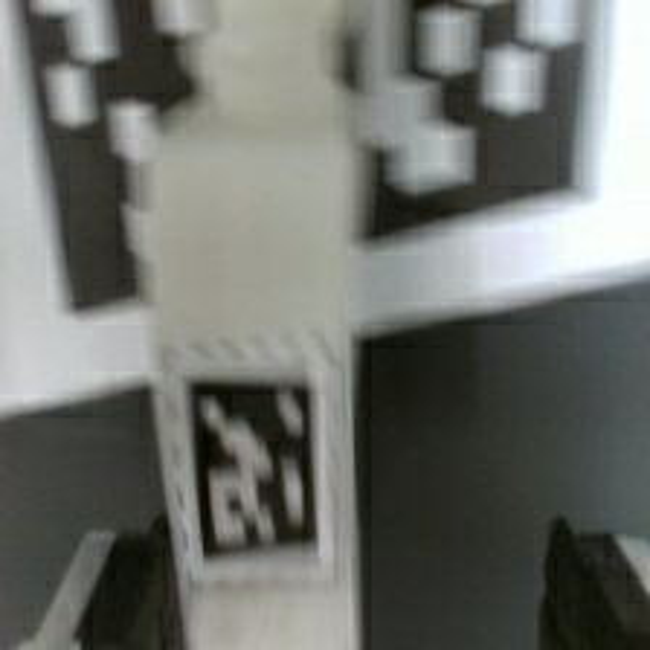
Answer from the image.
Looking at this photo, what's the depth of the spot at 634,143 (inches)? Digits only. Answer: 3.6
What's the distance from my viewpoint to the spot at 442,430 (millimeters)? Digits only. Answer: 108
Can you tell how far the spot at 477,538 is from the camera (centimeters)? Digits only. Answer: 11.4
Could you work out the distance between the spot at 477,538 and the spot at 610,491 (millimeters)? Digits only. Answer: 31
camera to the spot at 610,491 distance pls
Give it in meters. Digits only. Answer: 0.109
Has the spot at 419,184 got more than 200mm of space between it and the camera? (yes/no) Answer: no
